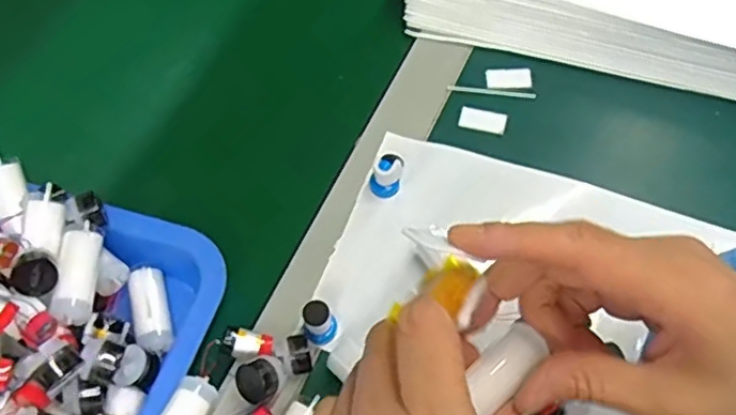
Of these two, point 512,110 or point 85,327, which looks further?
point 512,110

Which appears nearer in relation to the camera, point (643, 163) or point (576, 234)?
point (576, 234)

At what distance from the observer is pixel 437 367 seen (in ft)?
0.666

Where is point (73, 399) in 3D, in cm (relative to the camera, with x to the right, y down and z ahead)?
(-14.8, 9.6, 32.8)

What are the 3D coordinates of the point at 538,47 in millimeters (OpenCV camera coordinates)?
(119, -112, 457)

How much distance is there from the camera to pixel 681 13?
1.839 ft

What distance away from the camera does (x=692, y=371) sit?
0.750ft

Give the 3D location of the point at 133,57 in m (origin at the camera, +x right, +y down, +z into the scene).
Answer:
(-0.188, -0.121, 0.524)

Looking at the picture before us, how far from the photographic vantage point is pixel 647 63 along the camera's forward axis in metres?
0.436

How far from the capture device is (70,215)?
1.199 ft

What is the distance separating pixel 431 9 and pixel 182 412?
0.315m

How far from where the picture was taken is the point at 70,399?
327 mm

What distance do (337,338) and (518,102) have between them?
0.201m

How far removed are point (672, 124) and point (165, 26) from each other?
39.6cm

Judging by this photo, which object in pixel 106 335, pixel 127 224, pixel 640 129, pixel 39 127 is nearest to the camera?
pixel 106 335

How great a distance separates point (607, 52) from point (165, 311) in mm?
330

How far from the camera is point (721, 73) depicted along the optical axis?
1.379 ft

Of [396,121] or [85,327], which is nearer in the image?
[85,327]

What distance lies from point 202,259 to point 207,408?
85mm

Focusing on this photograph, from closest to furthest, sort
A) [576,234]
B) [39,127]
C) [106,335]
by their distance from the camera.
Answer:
[576,234] → [106,335] → [39,127]

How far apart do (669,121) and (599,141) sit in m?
0.049

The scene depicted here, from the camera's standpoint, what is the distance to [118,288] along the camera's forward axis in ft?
1.204

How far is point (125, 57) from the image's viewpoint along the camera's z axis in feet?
1.726
